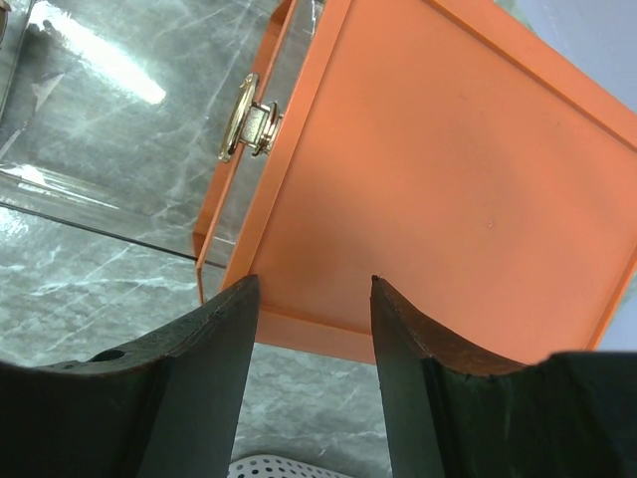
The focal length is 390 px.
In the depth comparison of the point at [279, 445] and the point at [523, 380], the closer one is the point at [523, 380].
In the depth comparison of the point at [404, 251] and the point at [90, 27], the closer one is the point at [404, 251].
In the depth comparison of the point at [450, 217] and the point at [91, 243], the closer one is the point at [450, 217].
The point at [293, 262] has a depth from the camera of 15.5 cm.
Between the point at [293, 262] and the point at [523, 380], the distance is 12.0 cm.
